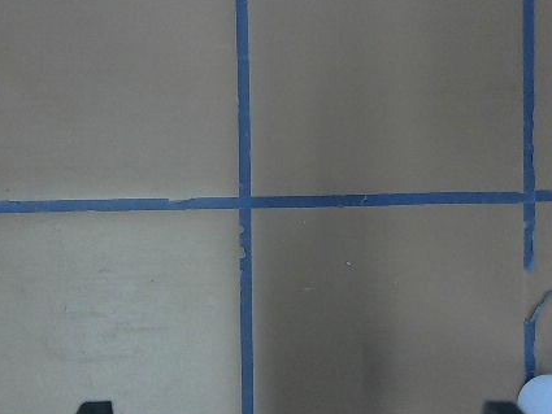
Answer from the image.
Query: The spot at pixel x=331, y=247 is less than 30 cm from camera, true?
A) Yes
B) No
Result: B
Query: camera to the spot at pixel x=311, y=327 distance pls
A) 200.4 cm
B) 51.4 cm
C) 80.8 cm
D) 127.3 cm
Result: B
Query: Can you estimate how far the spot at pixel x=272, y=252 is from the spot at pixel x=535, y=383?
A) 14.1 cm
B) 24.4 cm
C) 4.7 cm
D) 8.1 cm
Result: B
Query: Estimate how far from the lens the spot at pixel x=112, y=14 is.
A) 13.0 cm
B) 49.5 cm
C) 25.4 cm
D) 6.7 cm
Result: B
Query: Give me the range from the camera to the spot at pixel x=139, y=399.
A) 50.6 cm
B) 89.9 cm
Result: A
